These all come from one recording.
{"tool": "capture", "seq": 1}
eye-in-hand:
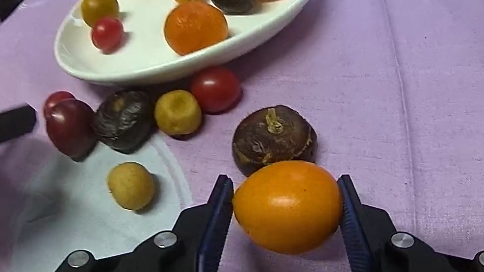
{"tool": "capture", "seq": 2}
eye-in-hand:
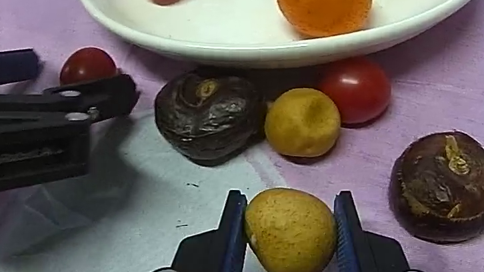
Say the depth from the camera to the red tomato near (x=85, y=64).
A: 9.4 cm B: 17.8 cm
B
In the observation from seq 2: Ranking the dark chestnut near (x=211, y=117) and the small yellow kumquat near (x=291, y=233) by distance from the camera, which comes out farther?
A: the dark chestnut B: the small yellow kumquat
A
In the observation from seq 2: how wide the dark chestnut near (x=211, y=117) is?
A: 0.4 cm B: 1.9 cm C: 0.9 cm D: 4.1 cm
D
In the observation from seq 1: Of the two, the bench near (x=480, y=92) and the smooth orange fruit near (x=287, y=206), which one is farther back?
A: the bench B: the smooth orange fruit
A
